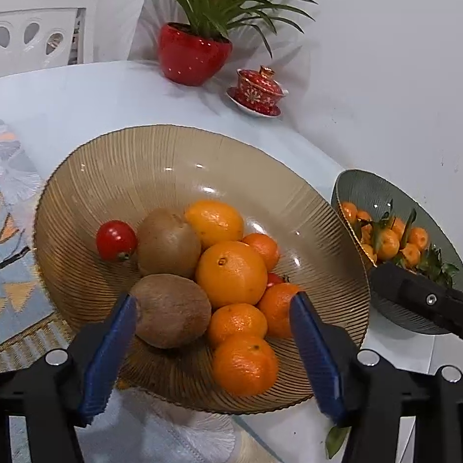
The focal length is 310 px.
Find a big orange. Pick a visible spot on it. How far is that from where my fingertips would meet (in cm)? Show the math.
Where the fingertips would meet: at (210, 302), depth ≈ 13.1 cm
Big orange: at (231, 273), depth ≈ 22.3 cm
Ahead = object depth - fingertip depth = 22.3 - 13.1 = 9.2 cm
Right of the fingertips ≈ 1.6 cm
Down from the fingertips ≈ 0.3 cm
Straight-line distance = sqrt(ahead^2 + right^2 + down^2) = sqrt(9.2^2 + 1.6^2 + 0.3^2) = 9.3 cm
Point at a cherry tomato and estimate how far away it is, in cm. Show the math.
Location: (115, 240)
Edges: (95, 241), (137, 241)
Size in pixels = 137 - 95 = 42 px
True size ≈ 3.3 cm
Depth = focal length * true size / size in pixels = 310 * 3.3 / 42 = 24.4 cm
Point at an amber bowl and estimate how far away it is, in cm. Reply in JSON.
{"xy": [122, 162], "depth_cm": 26.8}
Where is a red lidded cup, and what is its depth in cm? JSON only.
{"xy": [258, 89], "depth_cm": 52.6}
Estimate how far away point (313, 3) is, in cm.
47.7
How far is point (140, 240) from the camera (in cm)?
23.1
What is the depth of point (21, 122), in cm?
33.1
